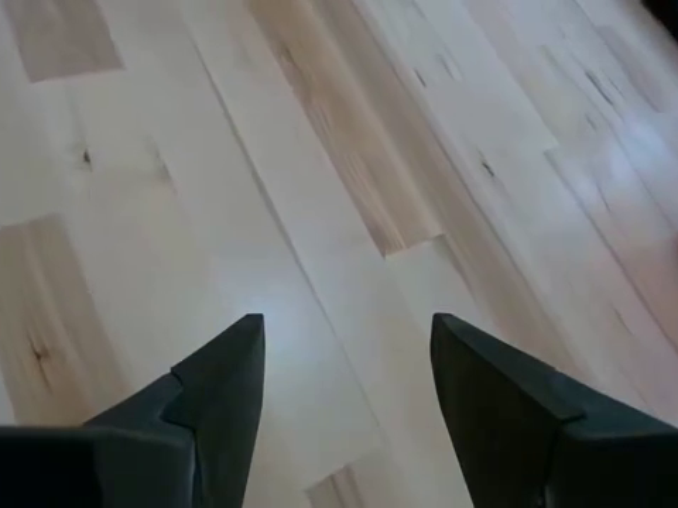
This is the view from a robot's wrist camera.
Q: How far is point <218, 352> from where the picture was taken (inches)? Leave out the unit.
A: 3.2
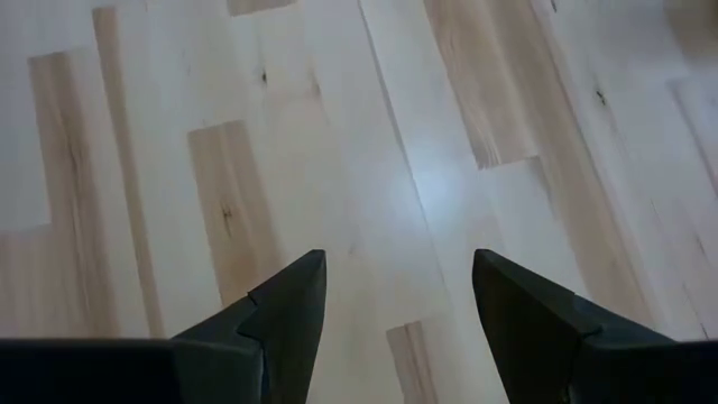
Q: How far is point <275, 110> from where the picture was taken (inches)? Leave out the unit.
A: 9.3
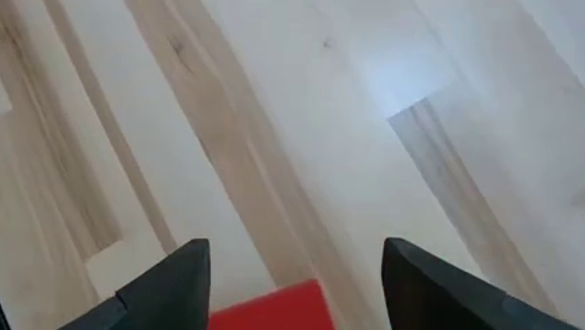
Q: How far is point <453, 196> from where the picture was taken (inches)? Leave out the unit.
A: 8.8
